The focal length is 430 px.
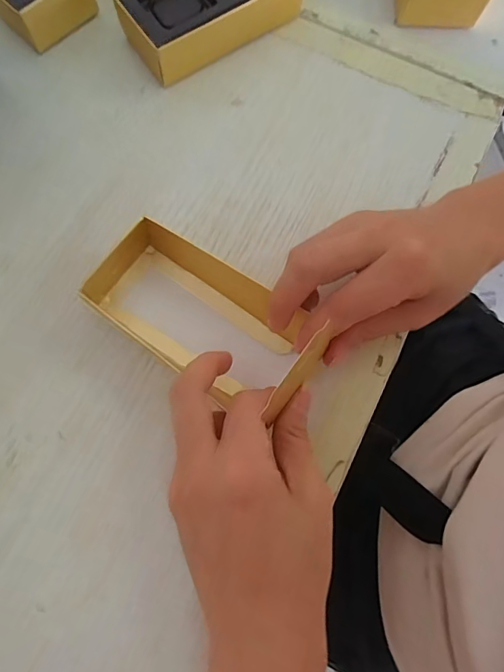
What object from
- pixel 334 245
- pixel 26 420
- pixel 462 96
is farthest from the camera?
pixel 462 96

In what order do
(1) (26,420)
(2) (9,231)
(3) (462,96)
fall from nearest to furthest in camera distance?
(1) (26,420) < (2) (9,231) < (3) (462,96)

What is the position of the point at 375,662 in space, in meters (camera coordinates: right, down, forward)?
(0.105, 0.280, 0.389)

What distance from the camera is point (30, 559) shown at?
0.225 m

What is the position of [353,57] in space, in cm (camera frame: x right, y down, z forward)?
(7.1, -19.6, 30.0)

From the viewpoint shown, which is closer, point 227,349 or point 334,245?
point 334,245

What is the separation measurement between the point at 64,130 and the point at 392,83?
0.738 ft

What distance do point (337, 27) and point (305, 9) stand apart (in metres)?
0.027

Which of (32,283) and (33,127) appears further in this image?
(33,127)

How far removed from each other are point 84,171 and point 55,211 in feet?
0.107

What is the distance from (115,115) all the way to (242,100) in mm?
86

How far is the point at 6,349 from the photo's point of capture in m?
0.243

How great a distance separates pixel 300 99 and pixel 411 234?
6.01 inches

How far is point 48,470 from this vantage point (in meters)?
0.233

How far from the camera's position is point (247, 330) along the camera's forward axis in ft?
0.831

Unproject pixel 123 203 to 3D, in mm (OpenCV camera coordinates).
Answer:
(-81, -83, 267)

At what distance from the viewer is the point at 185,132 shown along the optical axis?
0.280 metres

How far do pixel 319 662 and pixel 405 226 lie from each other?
186 mm

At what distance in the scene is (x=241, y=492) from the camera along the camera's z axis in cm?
16.6

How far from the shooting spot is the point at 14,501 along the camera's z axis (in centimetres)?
22.9

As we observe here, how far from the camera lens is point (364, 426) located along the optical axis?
0.246 meters

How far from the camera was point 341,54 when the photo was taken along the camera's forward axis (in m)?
0.300

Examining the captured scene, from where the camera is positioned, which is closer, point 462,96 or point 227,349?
point 227,349
